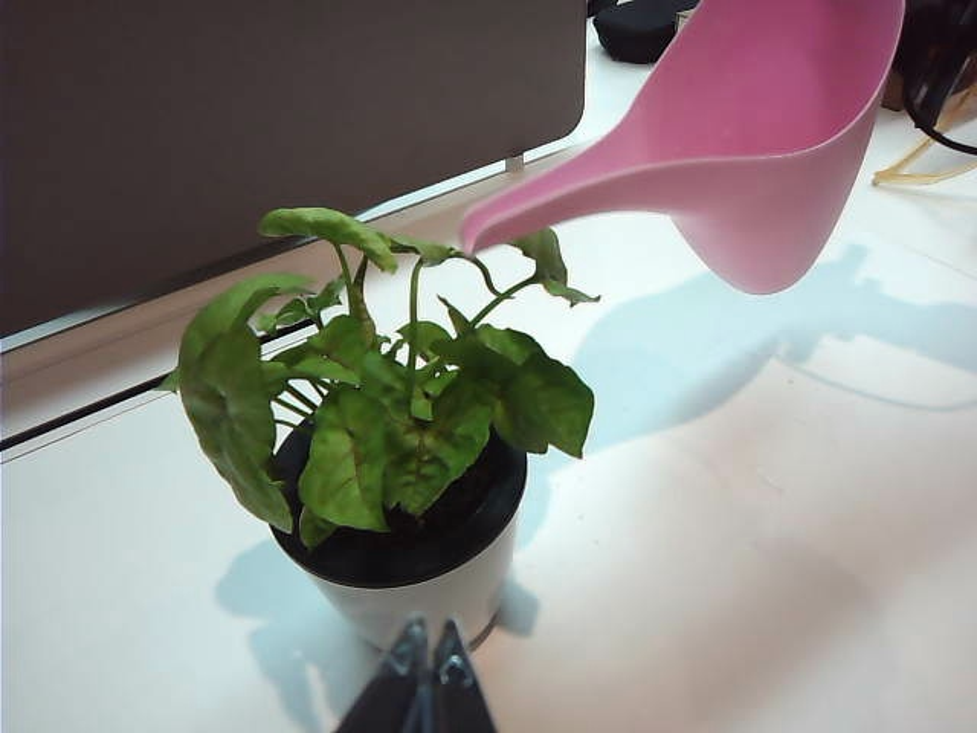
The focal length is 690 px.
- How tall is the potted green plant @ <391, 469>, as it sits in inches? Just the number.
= 10.7
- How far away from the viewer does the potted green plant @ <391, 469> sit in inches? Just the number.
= 10.6
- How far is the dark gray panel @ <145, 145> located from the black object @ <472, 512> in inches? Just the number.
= 18.6
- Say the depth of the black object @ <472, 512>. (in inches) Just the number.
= 13.0
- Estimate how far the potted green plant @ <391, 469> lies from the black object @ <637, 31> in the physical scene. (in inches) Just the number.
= 39.2
